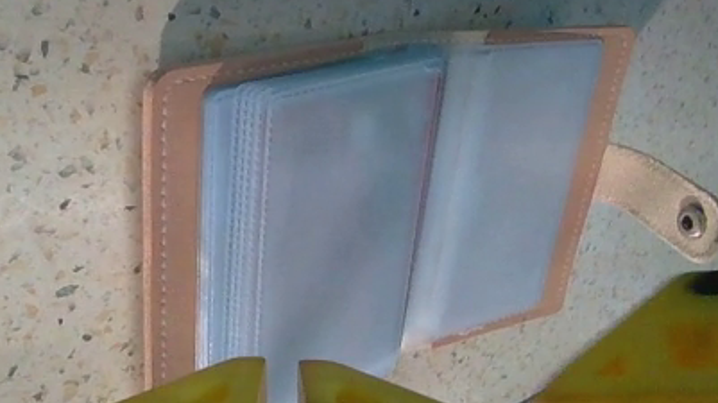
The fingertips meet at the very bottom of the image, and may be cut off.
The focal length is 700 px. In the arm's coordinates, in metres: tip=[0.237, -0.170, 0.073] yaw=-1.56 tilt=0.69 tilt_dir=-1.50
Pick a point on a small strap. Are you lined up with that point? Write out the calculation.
Small strap: at (640, 185)
Where the gripper would land, going straight down: (76, 207)
Offset right in the picture ≈ 0.172 m
Offset up in the picture ≈ -0.038 m (measured parallel to the ground, though from here the point appears above the landing spot)
Picture right, in the arm's axes = (cos(yaw), sin(yaw)) = (cos(-1.56), sin(-1.56)) = (0.011, -1.000)
Picture up, in the arm's axes = (-sin(yaw), cos(yaw)) = (1.000, 0.011)
Move = offset right × picture right + offset up × picture up = 0.172 × (0.011, -1.000) + (-0.038) × (1.000, 0.011) = (-0.036, -0.172) m
Target = tip + move = (0.237, -0.170) + (-0.036, -0.172) = (0.201, -0.342) m
Length of the move = √((-0.036)² + (-0.172)²) = 0.176 m
Lined up (within 0.02 m)? 0.176 ≥ 0.02, so no
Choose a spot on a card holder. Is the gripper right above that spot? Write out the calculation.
Card holder: at (274, 262)
Where the gripper would land, going straight down: (76, 207)
Offset right in the picture ≈ 0.040 m
Offset up in the picture ≈ -0.023 m
Picture right, in the arm's axes = (cos(yaw), sin(yaw)) = (cos(-1.56), sin(-1.56)) = (0.011, -1.000)
Picture up, in the arm's axes = (-sin(yaw), cos(yaw)) = (1.000, 0.011)
Move = offset right × picture right + offset up × picture up = 0.040 × (0.011, -1.000) + (-0.023) × (1.000, 0.011) = (-0.023, -0.040) m
Target = tip + move = (0.237, -0.170) + (-0.023, -0.040) = (0.214, -0.210) m
Length of the move = √((-0.023)² + (-0.040)²) = 0.046 m
Lined up (within 0.02 m)? 0.046 ≥ 0.02, so no
